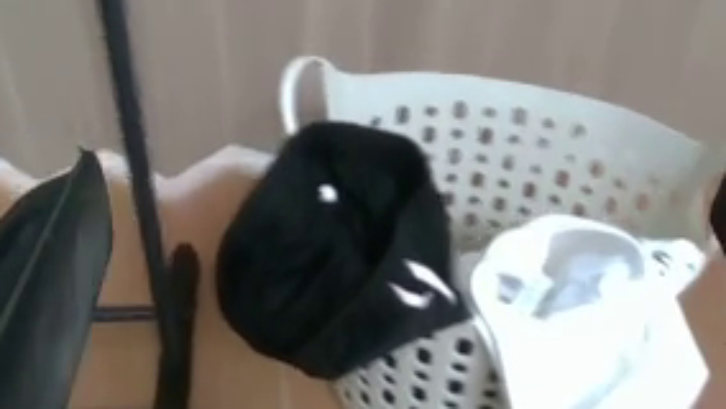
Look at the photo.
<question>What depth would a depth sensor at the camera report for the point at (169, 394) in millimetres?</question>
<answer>approx. 977 mm</answer>
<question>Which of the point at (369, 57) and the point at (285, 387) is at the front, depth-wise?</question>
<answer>the point at (285, 387)</answer>
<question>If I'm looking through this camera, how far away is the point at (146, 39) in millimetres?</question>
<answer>approx. 1130 mm</answer>
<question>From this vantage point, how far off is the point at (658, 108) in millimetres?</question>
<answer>approx. 1342 mm</answer>
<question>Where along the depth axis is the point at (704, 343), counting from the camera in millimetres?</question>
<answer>approx. 1133 mm</answer>
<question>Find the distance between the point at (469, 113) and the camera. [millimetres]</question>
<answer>approx. 1007 mm</answer>
